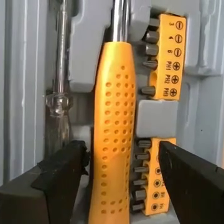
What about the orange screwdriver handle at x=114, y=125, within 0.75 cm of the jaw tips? No.
